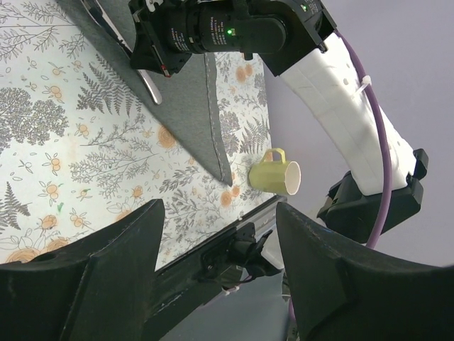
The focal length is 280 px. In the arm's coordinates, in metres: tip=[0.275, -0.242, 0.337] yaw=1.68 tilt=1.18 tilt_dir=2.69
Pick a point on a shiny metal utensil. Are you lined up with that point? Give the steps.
Shiny metal utensil: pixel (98, 14)
Spot straight below the gripper: (21, 190)
Offset right in the picture ≈ 0.085 m
Offset up in the picture ≈ 0.255 m
Picture right, in the arm's axes = (cos(yaw), sin(yaw)) = (cos(1.68), sin(1.68)) = (-0.109, 0.994)
Picture up, in the arm's axes = (-sin(yaw), cos(yaw)) = (-0.994, -0.109)
Move = offset right · picture right + offset up · picture up = 0.085 · (-0.109, 0.994) + 0.255 · (-0.994, -0.109) = (-0.263, 0.057) m
Goal = tip + move = (0.275, -0.242) + (-0.263, 0.057) = (0.012, -0.185) m
Distance to move = √((-0.263)² + 0.057²) = 0.269 m
Lined up (within 0.02 m)? 0.269 ≥ 0.02, so no
